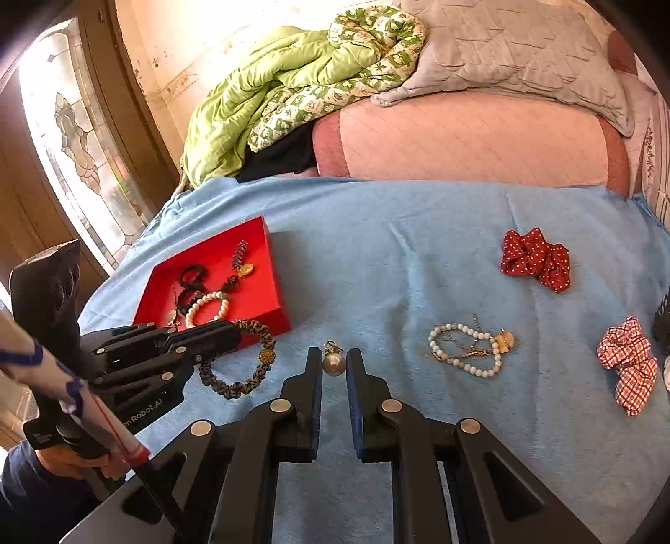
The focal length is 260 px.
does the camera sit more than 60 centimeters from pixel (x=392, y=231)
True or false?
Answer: False
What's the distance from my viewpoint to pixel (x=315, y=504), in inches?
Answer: ~5 inches
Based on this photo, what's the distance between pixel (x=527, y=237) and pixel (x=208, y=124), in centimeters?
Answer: ~82 centimeters
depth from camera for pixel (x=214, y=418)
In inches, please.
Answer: ~8 inches
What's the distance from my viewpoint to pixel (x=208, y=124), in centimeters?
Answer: ~59 centimeters
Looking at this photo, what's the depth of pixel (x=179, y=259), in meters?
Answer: ~0.41 meters
